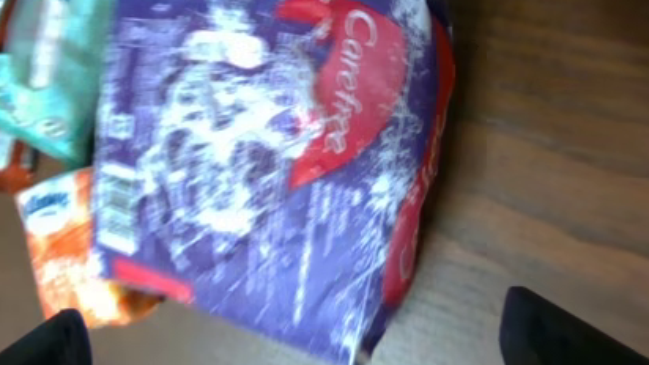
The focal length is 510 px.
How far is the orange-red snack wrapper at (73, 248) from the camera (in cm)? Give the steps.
Actual size ≈ 7.3 cm
Opposite edges: (41, 183), (111, 324)
Apparent size = √((111 − 41)² + (324 − 183)²) = 157 px
Depth = focal length × actual size / apparent size = 510 × 7.3 / 157 = 23.7 cm
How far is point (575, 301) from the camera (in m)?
0.177
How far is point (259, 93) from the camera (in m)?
0.153
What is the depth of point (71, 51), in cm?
22.2
